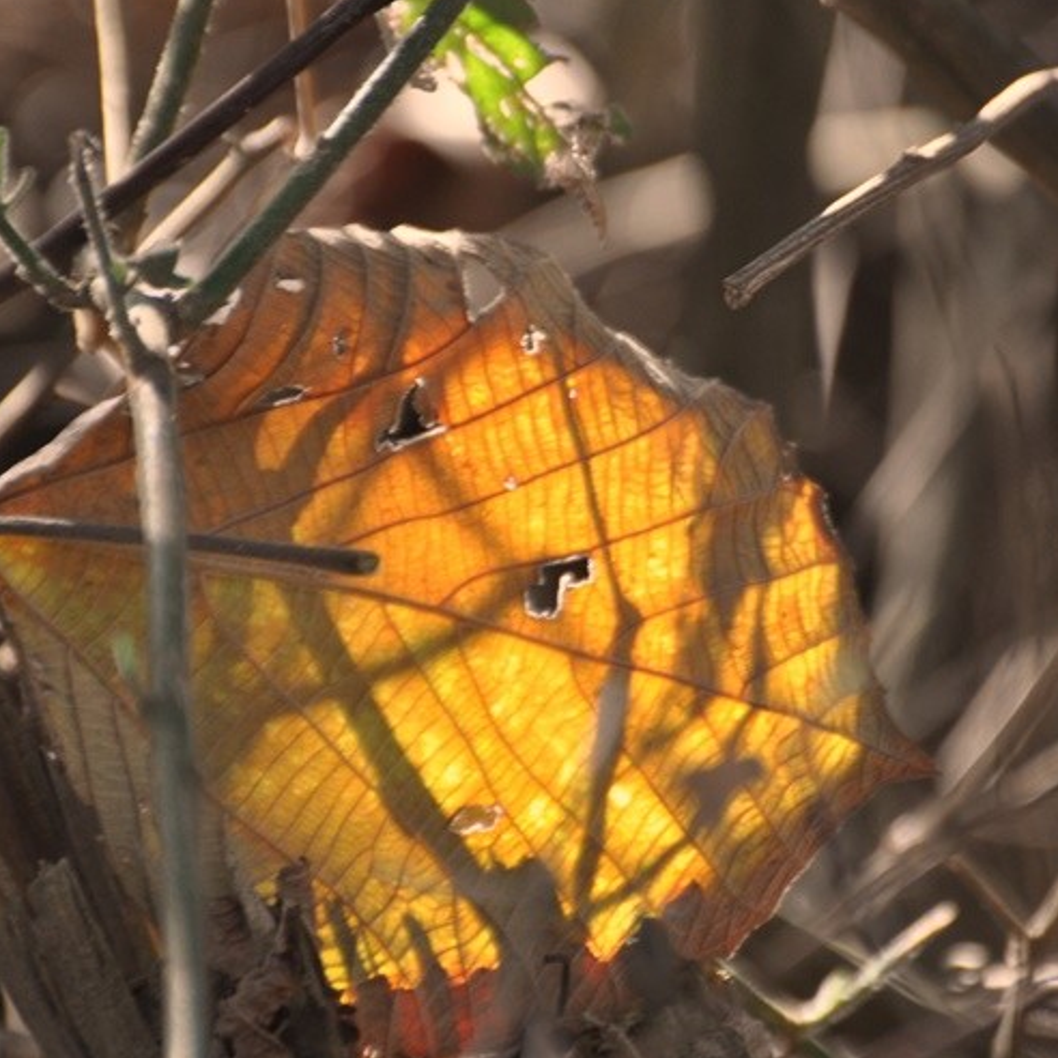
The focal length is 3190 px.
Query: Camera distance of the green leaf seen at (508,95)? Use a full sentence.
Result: The camera is separated from the green leaf seen at (508,95) by 35.9 cm.
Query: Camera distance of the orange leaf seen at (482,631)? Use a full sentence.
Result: The camera is separated from the orange leaf seen at (482,631) by 31.6 cm.
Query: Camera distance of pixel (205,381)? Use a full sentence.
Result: The camera is separated from pixel (205,381) by 30.3 cm.
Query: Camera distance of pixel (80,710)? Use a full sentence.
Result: The camera is separated from pixel (80,710) by 30.5 cm.
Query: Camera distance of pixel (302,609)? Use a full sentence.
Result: The camera is separated from pixel (302,609) by 30.9 cm.
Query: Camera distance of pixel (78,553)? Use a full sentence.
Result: The camera is separated from pixel (78,553) by 30.1 cm.
